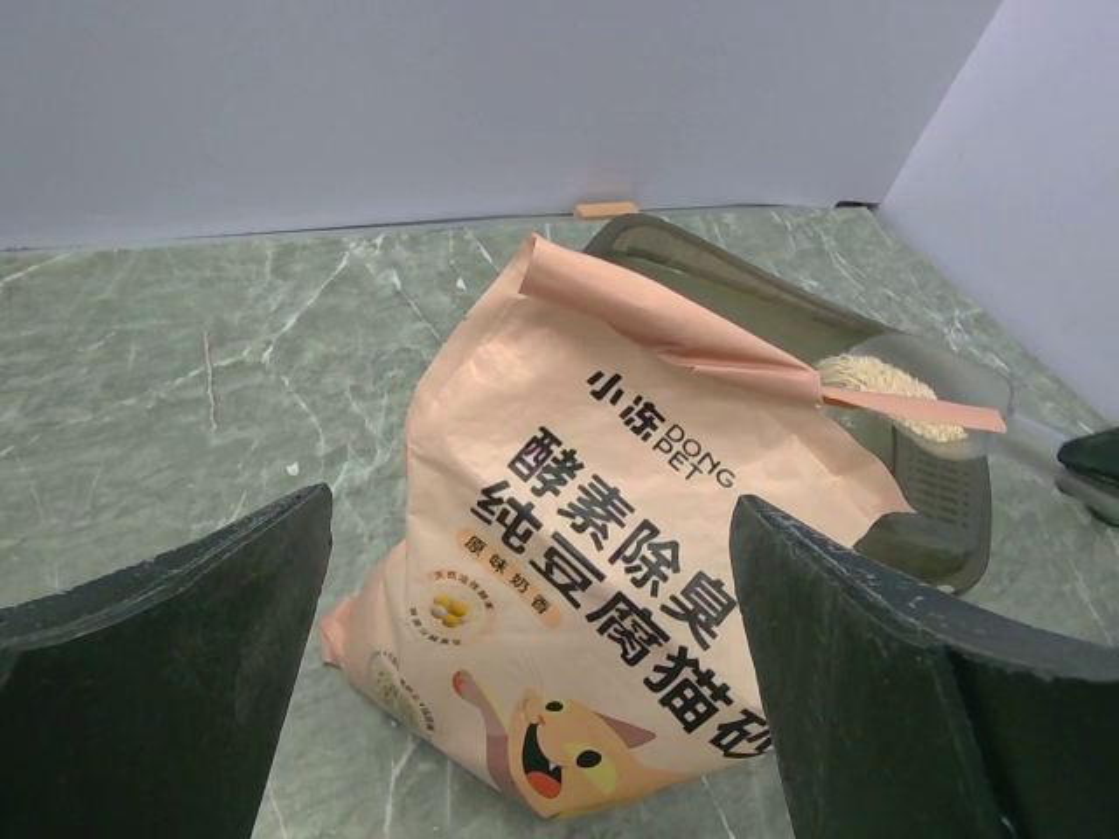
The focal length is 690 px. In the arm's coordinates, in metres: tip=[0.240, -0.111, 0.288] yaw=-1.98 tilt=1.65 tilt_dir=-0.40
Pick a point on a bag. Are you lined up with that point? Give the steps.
Bag: at (549, 630)
Where the gripper would land if it went straight down: (436, 831)
Gap right in the image: about 0.030 m
Gap up in the image: about 0.044 m
Image right, in the arm's axes = (cos(yaw), sin(yaw)) = (cos(-1.98), sin(-1.98)) = (-0.398, -0.917)
Image up, in the arm's axes = (-sin(yaw), cos(yaw)) = (0.917, -0.398)
Move = gap right * image right + gap up * image up = 0.030 * (-0.398, -0.917) + 0.044 * (0.917, -0.398) = (0.028, -0.045) m
Target = tip + move = (0.240, -0.111) + (0.028, -0.045) = (0.268, -0.156) m
Length of the move = sqrt(0.028^2 + (-0.045)^2) = 0.053 m
Lined up (within 0.02 m)? 0.053 >= 0.02, so no
